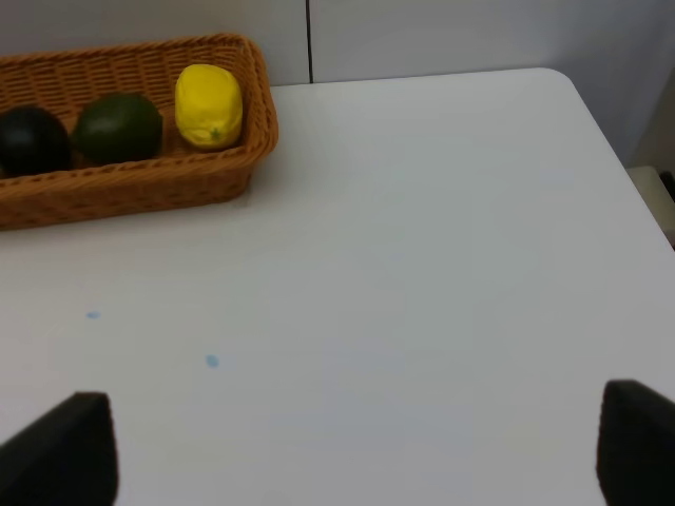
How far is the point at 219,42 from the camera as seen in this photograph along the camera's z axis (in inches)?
24.25

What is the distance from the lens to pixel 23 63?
23.00 inches

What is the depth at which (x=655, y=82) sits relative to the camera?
0.727 meters

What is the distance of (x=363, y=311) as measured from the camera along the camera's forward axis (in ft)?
1.556

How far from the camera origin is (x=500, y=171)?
580 millimetres

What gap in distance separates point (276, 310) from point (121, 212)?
6.68 inches

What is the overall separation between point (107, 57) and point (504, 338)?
43.8 centimetres

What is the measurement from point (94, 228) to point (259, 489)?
0.909 ft

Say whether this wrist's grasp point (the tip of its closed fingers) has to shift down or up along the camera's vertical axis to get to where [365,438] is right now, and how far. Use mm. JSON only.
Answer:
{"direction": "down", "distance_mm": 84}

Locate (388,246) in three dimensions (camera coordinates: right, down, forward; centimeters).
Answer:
(4.3, -0.9, 52.0)

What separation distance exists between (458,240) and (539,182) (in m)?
0.106

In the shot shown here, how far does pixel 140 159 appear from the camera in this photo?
0.548m

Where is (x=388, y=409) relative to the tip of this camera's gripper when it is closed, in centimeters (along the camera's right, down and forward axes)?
(3.0, 6.9, 29.9)

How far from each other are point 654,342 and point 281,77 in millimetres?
434

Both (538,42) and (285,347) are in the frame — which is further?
(538,42)

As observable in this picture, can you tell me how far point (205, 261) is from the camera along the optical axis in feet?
1.682

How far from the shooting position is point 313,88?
680mm

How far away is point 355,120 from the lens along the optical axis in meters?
0.639

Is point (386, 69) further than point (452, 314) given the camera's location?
Yes

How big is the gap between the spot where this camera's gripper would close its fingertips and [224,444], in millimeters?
309

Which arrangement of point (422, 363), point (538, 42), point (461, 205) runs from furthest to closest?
point (538, 42) → point (461, 205) → point (422, 363)

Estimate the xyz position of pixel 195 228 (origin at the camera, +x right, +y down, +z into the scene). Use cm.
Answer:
(-11.9, -2.5, 53.9)

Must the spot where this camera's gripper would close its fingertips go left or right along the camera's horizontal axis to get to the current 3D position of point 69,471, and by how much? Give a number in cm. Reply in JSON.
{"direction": "left", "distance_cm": 4.6}

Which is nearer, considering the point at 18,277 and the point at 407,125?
the point at 18,277

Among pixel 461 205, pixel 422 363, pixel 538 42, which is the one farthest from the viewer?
pixel 538 42

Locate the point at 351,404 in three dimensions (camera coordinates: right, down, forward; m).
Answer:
(0.010, 0.097, 0.422)

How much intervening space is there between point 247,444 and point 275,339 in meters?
0.081
